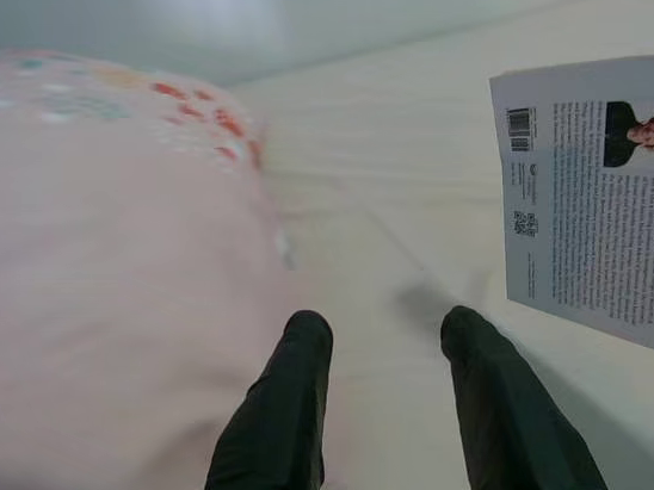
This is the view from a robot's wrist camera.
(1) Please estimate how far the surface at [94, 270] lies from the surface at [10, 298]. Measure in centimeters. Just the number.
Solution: 3.1
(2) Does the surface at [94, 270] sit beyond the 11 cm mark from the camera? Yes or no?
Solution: yes
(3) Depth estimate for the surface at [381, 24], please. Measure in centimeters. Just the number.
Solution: 88.4
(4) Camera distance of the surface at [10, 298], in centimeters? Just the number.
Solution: 17.0
